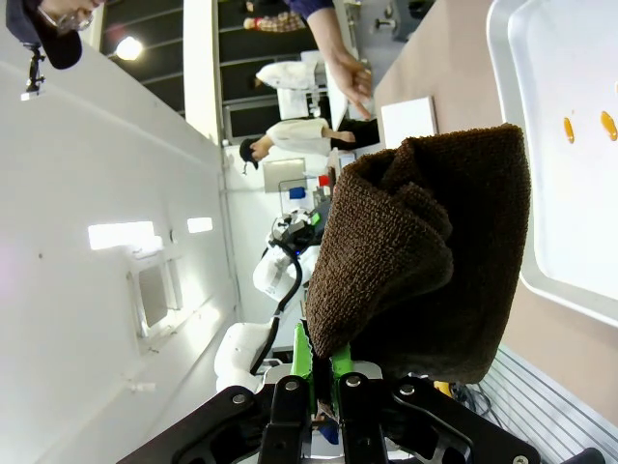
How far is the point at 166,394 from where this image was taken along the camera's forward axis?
2893 millimetres

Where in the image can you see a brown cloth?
(426, 251)

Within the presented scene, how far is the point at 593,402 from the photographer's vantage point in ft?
0.848

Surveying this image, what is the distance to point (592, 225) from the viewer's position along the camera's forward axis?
0.891ft

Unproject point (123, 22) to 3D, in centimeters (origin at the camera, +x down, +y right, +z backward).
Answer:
(-412.1, -354.5, -516.2)

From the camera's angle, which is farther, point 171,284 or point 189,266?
point 189,266

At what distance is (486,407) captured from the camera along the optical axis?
30.72 inches

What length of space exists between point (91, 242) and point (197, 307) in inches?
84.95

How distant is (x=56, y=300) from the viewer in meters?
1.699

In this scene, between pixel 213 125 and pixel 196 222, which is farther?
pixel 213 125

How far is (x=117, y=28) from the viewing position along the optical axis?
16.949ft

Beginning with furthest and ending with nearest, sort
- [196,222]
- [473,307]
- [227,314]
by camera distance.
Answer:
[227,314] → [196,222] → [473,307]

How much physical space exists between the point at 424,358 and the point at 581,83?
318 millimetres

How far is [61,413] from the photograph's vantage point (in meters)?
1.489

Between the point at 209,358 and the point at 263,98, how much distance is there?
4.601 meters

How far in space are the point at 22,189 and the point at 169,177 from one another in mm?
2363

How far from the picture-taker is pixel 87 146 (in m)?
2.183

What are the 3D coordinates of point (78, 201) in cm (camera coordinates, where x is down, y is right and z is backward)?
(-25.7, -157.8, -205.3)
